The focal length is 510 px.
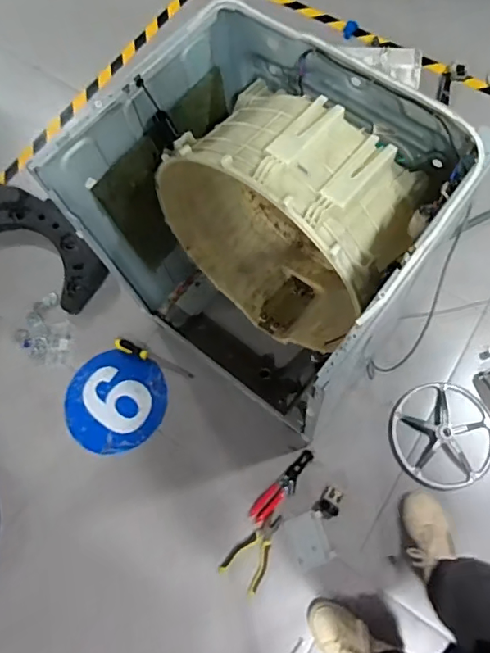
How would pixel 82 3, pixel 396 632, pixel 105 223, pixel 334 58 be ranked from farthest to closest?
pixel 82 3 → pixel 396 632 → pixel 105 223 → pixel 334 58

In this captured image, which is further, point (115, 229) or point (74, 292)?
point (74, 292)

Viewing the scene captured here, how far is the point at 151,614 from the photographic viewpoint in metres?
1.36

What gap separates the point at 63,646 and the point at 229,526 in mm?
460

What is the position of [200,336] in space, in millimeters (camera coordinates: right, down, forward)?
(-124, 22, 1485)

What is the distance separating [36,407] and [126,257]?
556 mm

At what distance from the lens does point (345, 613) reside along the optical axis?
1.24 metres

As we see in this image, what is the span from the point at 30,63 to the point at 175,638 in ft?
6.40

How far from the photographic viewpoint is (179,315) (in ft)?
4.95

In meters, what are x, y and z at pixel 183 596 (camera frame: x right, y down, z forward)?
(-0.146, 0.651, 1.359)

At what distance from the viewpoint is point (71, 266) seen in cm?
156.3

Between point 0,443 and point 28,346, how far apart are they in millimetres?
265

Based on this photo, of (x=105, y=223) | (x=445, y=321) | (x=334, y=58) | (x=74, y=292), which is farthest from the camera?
(x=74, y=292)

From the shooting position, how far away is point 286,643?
128.7 cm

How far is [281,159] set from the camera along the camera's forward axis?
83.8cm

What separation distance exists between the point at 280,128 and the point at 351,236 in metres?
0.23

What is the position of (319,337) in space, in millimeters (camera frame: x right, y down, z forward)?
(183, 24, 1245)

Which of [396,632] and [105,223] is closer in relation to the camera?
[105,223]

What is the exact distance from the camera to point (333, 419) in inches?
54.79

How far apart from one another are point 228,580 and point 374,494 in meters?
0.42

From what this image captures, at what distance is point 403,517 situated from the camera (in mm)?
1305

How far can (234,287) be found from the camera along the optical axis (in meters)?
1.30
